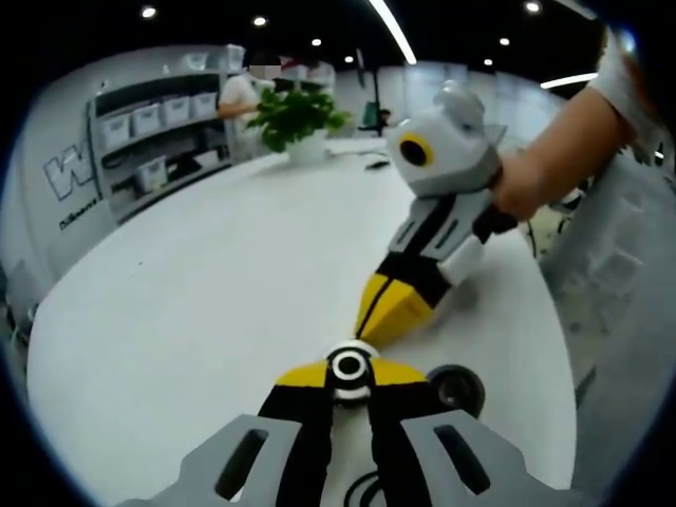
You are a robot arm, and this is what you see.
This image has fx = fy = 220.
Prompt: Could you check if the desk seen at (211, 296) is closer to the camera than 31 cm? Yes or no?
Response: yes

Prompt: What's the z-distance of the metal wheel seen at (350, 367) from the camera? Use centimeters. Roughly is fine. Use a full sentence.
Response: The z-distance from the camera to the metal wheel seen at (350, 367) is 13 cm.

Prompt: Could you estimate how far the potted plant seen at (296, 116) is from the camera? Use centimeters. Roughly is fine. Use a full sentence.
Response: In this image, the depth of the potted plant seen at (296, 116) is roughly 61 cm.

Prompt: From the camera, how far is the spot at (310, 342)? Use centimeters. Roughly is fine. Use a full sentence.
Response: The estimated depth of the spot at (310, 342) from the camera is 16 cm.

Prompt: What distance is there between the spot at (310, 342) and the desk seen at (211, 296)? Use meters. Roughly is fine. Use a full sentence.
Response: The desk seen at (211, 296) lies at a distance from the spot at (310, 342) of about 0.13 m.

